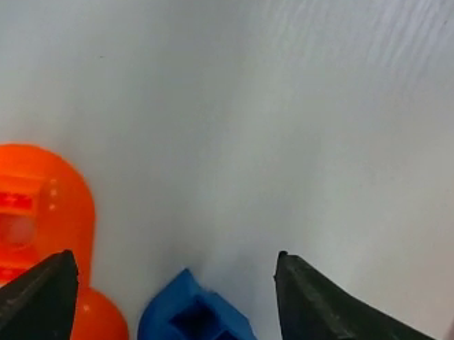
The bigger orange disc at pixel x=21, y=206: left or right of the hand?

Going by the photo, left.

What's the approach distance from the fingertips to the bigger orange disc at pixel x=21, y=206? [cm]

That'd be 1.8 centimetres.

